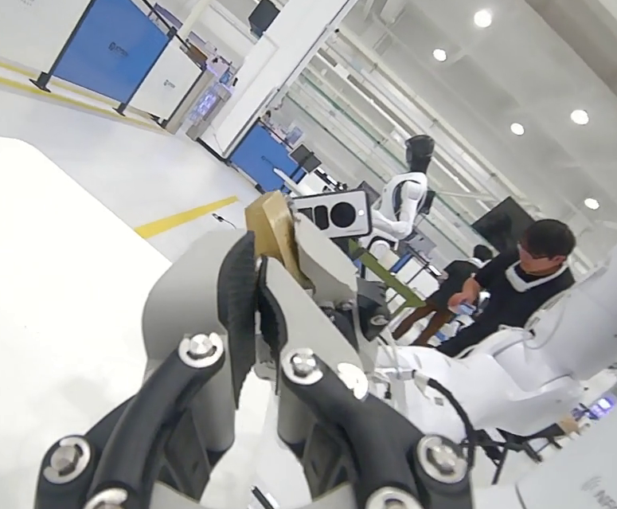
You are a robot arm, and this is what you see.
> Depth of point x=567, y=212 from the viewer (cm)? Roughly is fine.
I'd estimate 792 cm.
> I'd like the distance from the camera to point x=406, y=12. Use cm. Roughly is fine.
It's about 696 cm away.
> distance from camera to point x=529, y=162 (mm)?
Roughly 7650 mm from the viewpoint.
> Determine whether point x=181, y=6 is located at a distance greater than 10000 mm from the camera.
No
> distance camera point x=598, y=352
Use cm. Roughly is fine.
It's about 47 cm away.
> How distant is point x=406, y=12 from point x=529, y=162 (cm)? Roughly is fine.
My estimate is 360 cm.
